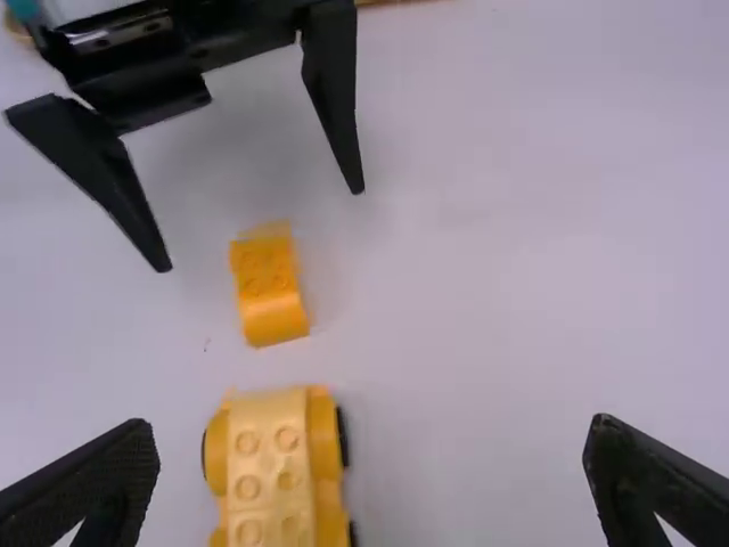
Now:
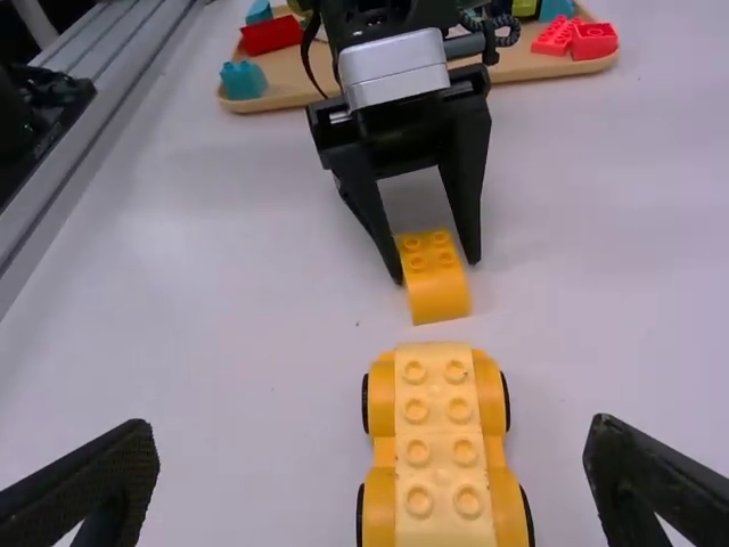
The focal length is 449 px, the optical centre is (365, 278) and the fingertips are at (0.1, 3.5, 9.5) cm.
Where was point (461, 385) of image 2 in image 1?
[292, 451]
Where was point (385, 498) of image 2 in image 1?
out of view
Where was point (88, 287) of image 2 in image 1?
out of view
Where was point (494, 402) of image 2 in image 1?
[328, 446]
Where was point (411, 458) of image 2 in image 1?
[242, 540]
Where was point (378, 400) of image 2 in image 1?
[216, 459]
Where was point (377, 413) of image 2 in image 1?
[215, 473]
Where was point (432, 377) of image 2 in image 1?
[263, 445]
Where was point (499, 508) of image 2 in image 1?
out of view
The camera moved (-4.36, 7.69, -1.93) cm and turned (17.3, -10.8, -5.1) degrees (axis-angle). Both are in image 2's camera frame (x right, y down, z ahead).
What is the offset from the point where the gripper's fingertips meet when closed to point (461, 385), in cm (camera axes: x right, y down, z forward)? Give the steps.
In image 1: (292, 451)
Lens distortion: small
With the camera's turn undone = (292, 451) rotated by (-17.3, 10.8, 5.1) degrees = (348, 623)
Disparity in y = 623 - 385 = 238 px
Pixels from centre = 623 - 278 = 345 px
Depth = (focal length × move down - pixels from centre × move ahead) / disparity = (449 × 7.69 - 345 × (-1.93)) / 238 = (3452.81 - (-665.85)) / 238 = 4118.66 / 238 = 17.3 cm
Right of the camera = (x - centre x) × depth / focal length = (461 - 365) × 17.3 / 449 = 3.7 cm
Down from the camera = (y - centre y) × depth / focal length = (385 - 278) × 17.3 / 449 = 4.1 cm
Offset = (right, down, depth) - fingertips = (3.7, 4.1, 17.3) - (0.1, 3.5, 9.5) = (3.6, 0.6, 7.8) cm
Between the fingers? no
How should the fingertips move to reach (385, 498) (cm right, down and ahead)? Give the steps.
In image 1: out of view, so can't triangulate
Estimated depth ≈ 15.1 cm
Right of the camera = (x - centre x) × depth / focal length = (385 - 365) × 15.1 / 449 = 0.7 cm
Down from the camera = (y - centre y) × depth / focal length = (498 - 278) × 15.1 / 449 = 7.4 cm
Offset = (right, down, depth) - fingertips = (0.7, 7.4, 15.1) - (0.1, 3.5, 9.5) = (0.6, 3.9, 5.6) cm
Between the fingers? no
